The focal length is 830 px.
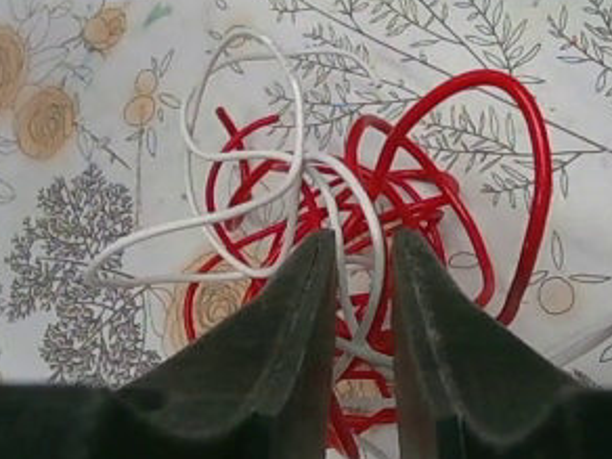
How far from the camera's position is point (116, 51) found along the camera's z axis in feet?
0.949

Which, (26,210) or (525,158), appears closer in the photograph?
(525,158)

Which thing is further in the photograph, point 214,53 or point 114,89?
point 114,89

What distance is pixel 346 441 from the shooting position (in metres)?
0.217

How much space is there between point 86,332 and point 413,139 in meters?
0.122

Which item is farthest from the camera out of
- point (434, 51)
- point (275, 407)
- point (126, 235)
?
point (126, 235)

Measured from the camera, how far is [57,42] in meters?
0.305

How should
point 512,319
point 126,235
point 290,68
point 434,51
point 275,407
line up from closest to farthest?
point 275,407 < point 512,319 < point 434,51 < point 290,68 < point 126,235

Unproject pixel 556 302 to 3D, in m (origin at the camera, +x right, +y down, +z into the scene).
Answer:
(0.062, 0.018, 0.201)

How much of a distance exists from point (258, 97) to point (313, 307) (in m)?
0.160

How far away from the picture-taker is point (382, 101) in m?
0.235

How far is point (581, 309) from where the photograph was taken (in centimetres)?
19.8

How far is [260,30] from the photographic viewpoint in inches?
10.28

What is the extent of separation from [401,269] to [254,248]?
0.423 feet

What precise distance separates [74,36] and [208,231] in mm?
104

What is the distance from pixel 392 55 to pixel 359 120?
2.6 centimetres

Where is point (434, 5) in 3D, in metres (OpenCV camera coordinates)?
(0.037, -0.065, 0.233)

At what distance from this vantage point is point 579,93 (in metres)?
0.208

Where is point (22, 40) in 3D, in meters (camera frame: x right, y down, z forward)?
(-0.107, -0.072, 0.314)

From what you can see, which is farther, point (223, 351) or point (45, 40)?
point (45, 40)

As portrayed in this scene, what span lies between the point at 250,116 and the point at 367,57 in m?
0.042

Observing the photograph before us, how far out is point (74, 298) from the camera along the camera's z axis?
10.88 inches

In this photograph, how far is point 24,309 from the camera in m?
0.286
